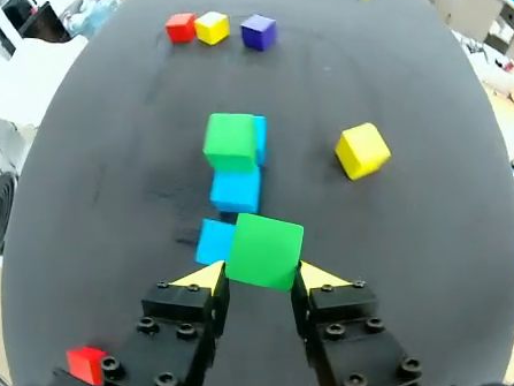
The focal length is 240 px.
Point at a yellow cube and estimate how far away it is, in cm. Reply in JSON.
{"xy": [211, 25], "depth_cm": 25.0}
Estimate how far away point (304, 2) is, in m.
0.312
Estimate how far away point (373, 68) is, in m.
0.251
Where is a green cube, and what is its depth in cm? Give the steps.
Pixel: (267, 244)
Opposite edges: (233, 245), (299, 260)
Size in the image = sqrt((299 - 233)**2 + (260 - 245)**2) = 68 px
Physical size ~ 3.0 cm
Distance = focal length * physical size / size in the image = 240 * 3.0 / 68 = 10.6 cm
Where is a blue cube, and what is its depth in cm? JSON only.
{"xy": [234, 195], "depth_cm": 16.9}
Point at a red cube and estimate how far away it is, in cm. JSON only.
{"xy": [181, 25], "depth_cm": 26.0}
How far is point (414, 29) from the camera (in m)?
0.289
